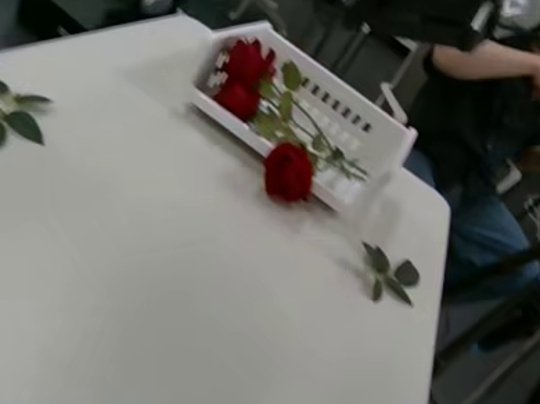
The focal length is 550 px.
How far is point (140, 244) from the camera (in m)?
0.612
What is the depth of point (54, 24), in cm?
227.9
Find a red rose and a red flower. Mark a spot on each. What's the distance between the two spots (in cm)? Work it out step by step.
Red rose: pixel (288, 173), depth ≈ 79.0 cm
Red flower: pixel (249, 65), depth ≈ 89.3 cm
Offset in the image plane ≈ 19.5 cm
Depth offset = 89.3 - 79.0 = 10.3 cm
Distance = sqrt(offset in the image plane^2 + depth offset^2) = sqrt(19.5^2 + 10.3^2) = 22.1 cm
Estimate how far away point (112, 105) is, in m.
0.791
